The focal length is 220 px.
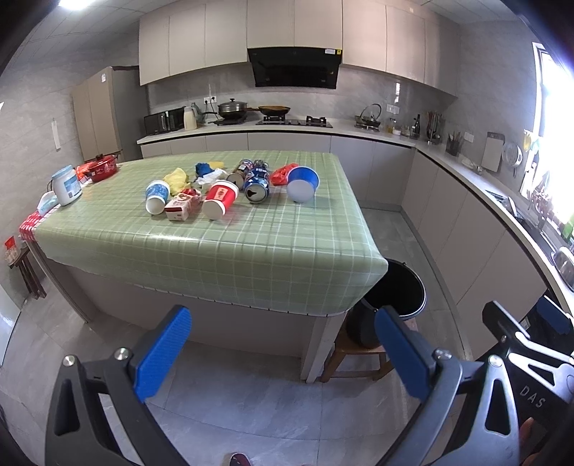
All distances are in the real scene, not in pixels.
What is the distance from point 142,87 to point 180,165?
228.6 centimetres

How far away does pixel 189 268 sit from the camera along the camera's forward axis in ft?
1.370

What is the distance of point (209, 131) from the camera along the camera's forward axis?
6.015 feet

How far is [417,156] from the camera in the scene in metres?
1.646

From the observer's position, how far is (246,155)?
0.852 m

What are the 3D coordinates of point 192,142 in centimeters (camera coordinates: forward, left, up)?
(190.3, 87.8, 101.3)

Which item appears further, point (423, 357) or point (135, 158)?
point (135, 158)

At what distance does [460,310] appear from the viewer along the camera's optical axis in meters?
1.033

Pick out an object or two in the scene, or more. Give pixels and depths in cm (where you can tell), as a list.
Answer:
- white tub (66,185)
- blue-and-white cup (156,196): 46.7 cm
- blue bowl (302,184): 49.0 cm
- red wrapper (281,175): 58.4 cm
- small red-and-white carton (182,207): 45.2 cm
- red cup (219,199): 45.1 cm

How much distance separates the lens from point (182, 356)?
3.293ft

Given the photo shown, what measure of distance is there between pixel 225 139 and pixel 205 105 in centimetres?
77.5

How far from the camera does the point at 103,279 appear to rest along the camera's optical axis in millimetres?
868

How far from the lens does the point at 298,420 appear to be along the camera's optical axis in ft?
2.518

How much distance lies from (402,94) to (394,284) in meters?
2.334

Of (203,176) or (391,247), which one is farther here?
(391,247)

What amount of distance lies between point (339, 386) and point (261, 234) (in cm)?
93.1

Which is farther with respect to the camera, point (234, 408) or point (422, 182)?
point (422, 182)

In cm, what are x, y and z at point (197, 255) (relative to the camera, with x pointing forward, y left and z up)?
(40.5, 16.2, -2.2)
